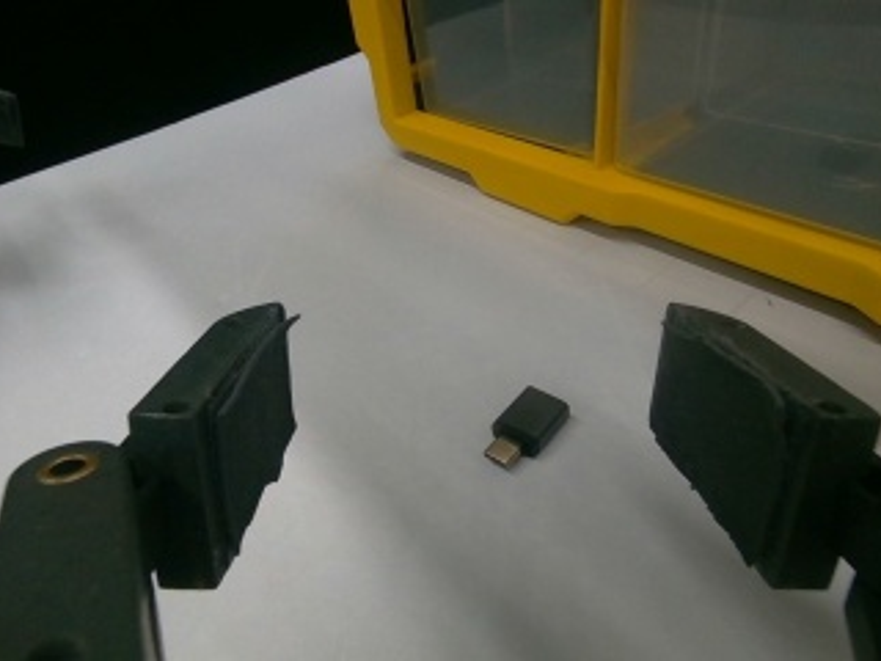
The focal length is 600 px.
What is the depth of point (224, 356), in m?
0.085
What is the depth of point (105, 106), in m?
0.715
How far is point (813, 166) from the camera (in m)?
0.176
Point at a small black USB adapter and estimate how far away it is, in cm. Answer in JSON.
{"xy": [529, 420], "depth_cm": 16.8}
